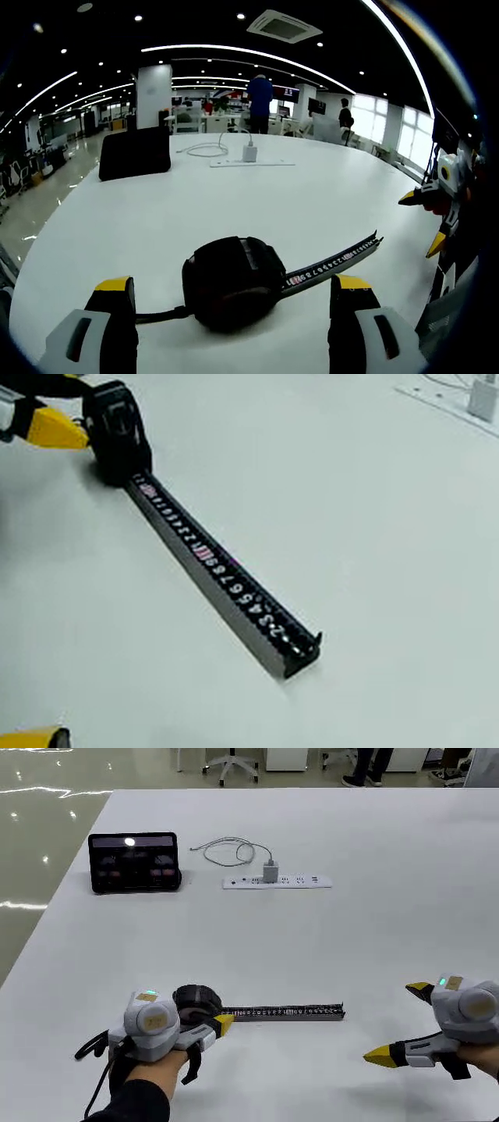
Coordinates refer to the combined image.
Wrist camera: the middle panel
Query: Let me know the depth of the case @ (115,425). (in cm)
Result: 30.8cm
